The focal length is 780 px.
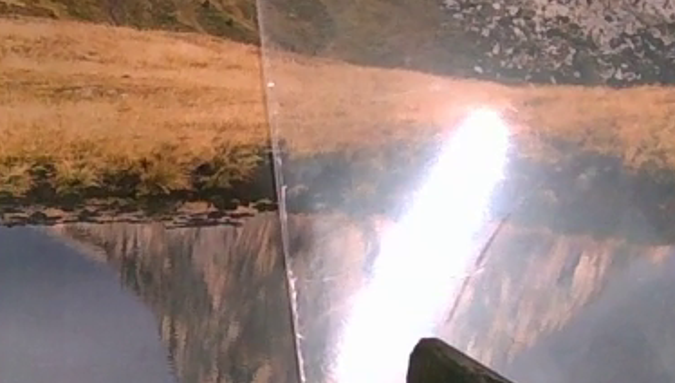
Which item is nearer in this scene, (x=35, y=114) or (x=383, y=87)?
(x=35, y=114)

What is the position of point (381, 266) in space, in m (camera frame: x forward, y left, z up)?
(0.173, -0.009, -0.017)

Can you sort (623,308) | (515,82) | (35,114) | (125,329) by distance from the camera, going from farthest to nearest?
(623,308)
(515,82)
(125,329)
(35,114)

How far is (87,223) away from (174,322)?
0.030 meters

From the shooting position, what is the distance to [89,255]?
5.50 inches

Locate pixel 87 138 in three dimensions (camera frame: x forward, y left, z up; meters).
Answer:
(0.131, 0.044, 0.009)

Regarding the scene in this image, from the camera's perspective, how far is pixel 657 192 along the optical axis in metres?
0.205

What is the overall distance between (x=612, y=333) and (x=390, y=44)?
0.370 feet

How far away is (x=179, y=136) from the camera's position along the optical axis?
5.49 inches

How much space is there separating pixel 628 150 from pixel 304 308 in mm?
85

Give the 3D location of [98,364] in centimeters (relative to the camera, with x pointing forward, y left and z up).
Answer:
(14.9, 4.8, -3.5)

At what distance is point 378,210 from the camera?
167 millimetres

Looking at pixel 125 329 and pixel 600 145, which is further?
pixel 600 145

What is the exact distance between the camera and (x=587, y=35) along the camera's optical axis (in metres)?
0.174

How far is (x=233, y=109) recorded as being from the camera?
0.142 metres

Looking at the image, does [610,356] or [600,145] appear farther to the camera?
[610,356]

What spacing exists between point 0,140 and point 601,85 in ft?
0.416

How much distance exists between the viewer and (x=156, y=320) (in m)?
0.152

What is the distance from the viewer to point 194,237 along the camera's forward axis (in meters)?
0.149

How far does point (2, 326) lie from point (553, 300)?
13.3 cm

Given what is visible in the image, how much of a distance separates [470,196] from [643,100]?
0.046 meters

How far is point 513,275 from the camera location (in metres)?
0.193

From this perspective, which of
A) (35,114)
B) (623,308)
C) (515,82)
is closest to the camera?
(35,114)
